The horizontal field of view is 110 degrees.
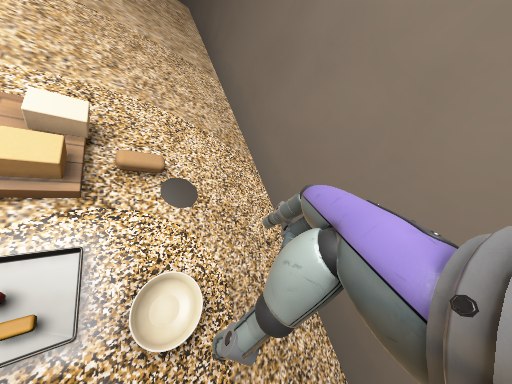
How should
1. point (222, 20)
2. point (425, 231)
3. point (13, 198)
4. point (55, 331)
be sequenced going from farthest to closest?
point (222, 20) > point (13, 198) > point (55, 331) > point (425, 231)

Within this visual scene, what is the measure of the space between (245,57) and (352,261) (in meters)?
1.265

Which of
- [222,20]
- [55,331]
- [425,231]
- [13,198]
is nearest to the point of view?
[425,231]

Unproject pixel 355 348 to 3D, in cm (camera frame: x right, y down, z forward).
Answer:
(30.7, 48.3, 55.6)

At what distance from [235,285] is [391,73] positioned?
0.717 m

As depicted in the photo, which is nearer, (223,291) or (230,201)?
(223,291)

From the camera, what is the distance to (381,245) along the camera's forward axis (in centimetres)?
5.8

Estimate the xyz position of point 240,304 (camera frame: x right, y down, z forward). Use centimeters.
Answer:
(-3.8, 27.3, 43.7)

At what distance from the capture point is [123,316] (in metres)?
0.313

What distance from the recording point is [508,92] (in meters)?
0.359

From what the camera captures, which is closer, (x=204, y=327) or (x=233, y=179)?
(x=204, y=327)

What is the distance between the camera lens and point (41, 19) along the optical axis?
56.7cm

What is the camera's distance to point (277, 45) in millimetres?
847

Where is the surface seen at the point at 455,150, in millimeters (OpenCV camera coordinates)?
(454, -95, 410)

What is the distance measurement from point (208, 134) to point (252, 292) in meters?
0.591

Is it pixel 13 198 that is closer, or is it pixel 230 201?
pixel 13 198

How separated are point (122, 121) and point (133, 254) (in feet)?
1.309

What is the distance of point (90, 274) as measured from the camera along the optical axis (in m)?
0.318

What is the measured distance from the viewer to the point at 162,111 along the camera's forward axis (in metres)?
0.652

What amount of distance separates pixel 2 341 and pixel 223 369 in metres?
0.329

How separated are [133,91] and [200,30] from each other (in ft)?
4.574

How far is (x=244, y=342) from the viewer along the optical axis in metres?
0.097

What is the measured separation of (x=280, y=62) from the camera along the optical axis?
0.829m
